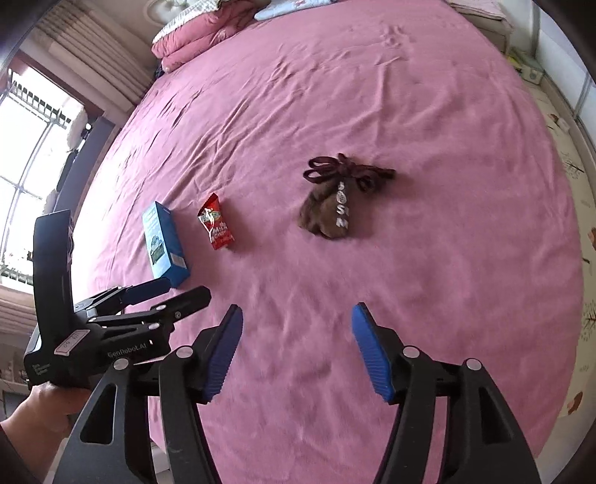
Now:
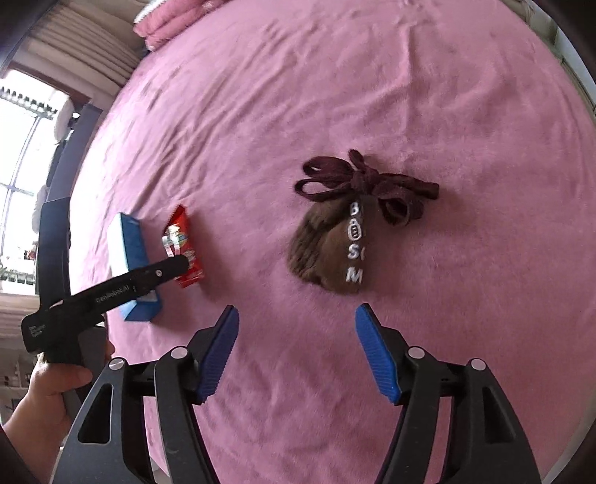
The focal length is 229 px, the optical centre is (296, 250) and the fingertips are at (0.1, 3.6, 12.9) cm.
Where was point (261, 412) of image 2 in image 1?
[274, 344]
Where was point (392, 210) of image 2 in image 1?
[364, 185]
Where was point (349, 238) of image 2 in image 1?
[338, 201]
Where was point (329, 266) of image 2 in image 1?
[326, 218]
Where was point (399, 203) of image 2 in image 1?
[367, 179]
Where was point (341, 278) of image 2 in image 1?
[333, 223]
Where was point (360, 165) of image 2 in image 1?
[344, 161]
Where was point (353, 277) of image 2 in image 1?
[341, 223]
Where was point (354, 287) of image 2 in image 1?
[343, 231]
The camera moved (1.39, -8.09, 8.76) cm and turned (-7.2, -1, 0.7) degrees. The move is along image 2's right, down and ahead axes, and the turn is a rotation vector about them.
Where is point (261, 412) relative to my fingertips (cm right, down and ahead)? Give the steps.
In image 1: (274, 344)
Lens distortion: too large to triangulate
Depth ≈ 18.3 cm
Right of the camera ≈ -3.4 cm
Down from the camera ≈ 16.0 cm
From the fingertips = (right, down, depth) - fingertips = (-3.4, 16.0, 18.3) - (0.1, 3.6, 12.9) = (-3.5, 12.4, 5.4) cm
Is that point where the fingertips would close? no
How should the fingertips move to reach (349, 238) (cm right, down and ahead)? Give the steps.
In image 1: (338, 201)
Lens distortion: small
With the camera's turn undone = (338, 201) rotated by (7.2, 1, -0.7) degrees = (343, 169)
Parallax in y = 169 - 238 = -69 px
Pixels from centre = 169 - 250 = -81 px
Depth = (focal length * move down - pixels from centre * move ahead) / parallax = (229 * (-8.09) - (-81) * 8.76) / (-69) = (-1852.61 - (-709.56)) / (-69) = -1143.05 / (-69) = 16.6 cm
Right of the camera = (x - centre x) * depth / focal length = (349 - 296) * 16.6 / 229 = 3.8 cm
Down from the camera = (y - centre y) * depth / focal length = (238 - 250) * 16.6 / 229 = -0.9 cm
From the fingertips = (right, down, depth) - fingertips = (3.8, -0.9, 16.6) - (0.1, 3.6, 12.9) = (3.7, -4.5, 3.7) cm
Is that point where the fingertips would close? no
